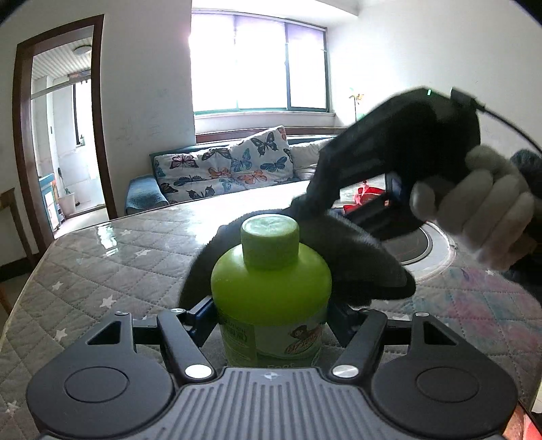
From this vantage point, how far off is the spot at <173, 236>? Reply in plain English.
The spot at <173, 236> is at a depth of 467mm.
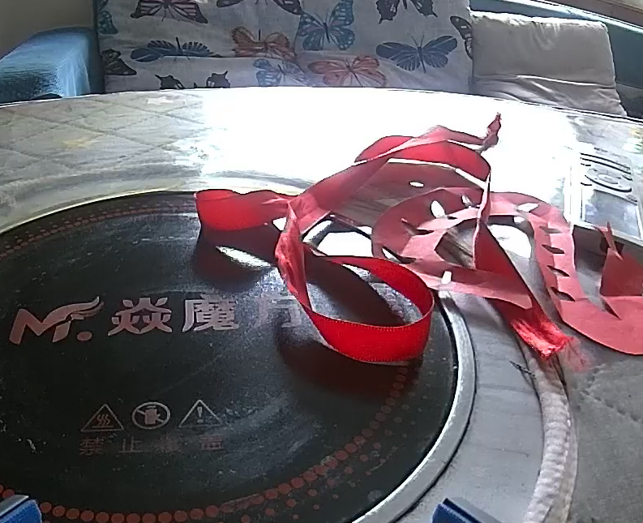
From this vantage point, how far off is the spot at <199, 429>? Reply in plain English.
The spot at <199, 429> is at a depth of 179mm.
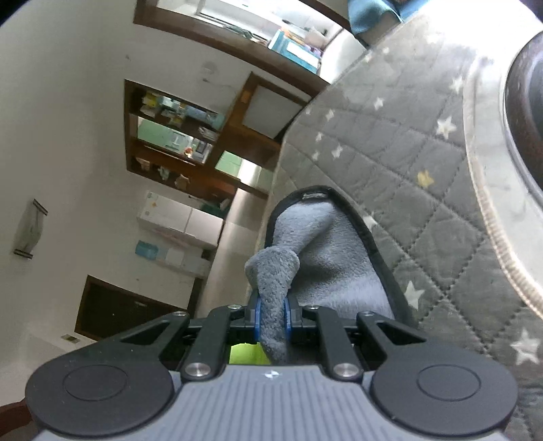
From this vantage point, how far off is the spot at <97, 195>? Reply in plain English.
The spot at <97, 195> is at a depth of 3631mm.
